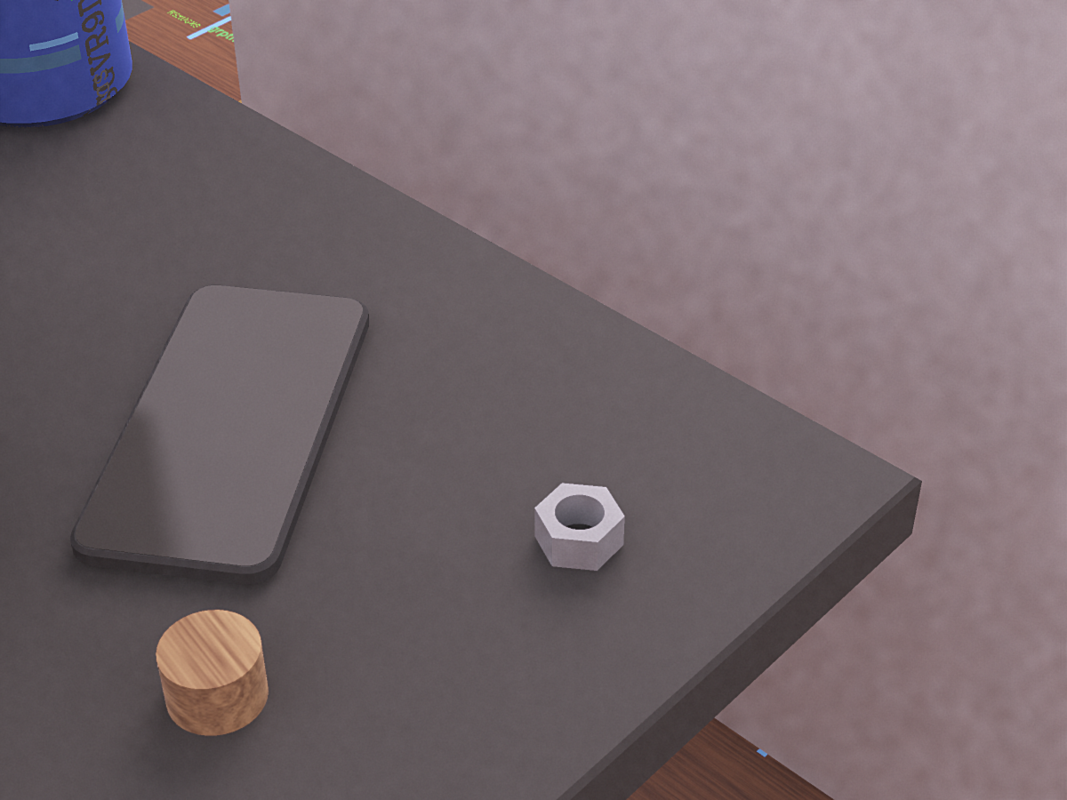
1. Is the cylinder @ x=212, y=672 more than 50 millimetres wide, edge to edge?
No.
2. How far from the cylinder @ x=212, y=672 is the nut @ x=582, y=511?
139 millimetres.
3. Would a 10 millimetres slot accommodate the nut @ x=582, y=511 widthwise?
No.
